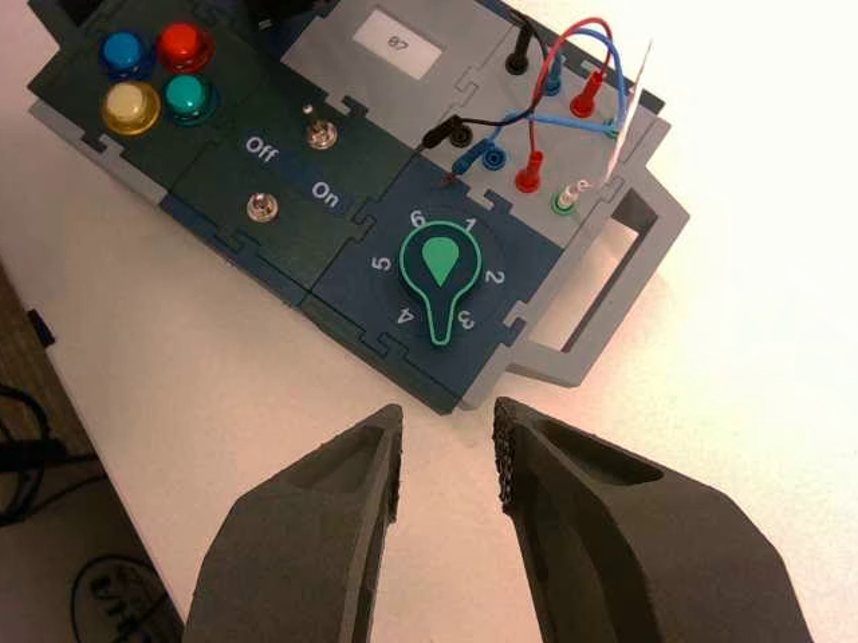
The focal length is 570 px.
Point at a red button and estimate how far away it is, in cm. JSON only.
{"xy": [184, 40], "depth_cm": 32.3}
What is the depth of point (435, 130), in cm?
29.9
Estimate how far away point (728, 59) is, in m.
0.428
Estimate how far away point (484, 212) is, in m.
0.316
